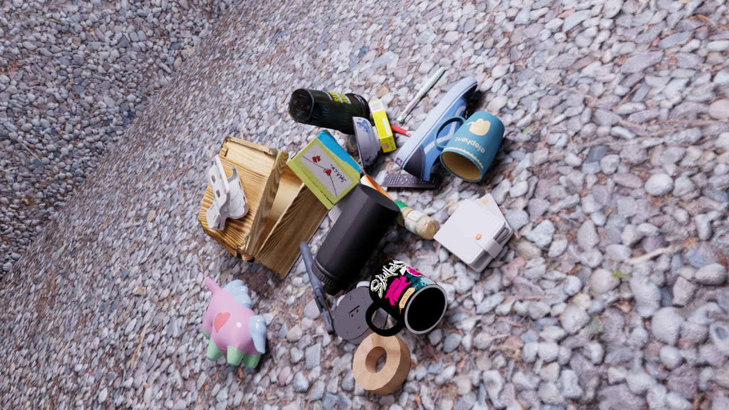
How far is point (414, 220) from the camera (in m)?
0.911
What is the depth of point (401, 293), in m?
0.775
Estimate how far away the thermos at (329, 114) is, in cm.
115.2
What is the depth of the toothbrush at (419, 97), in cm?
114.1
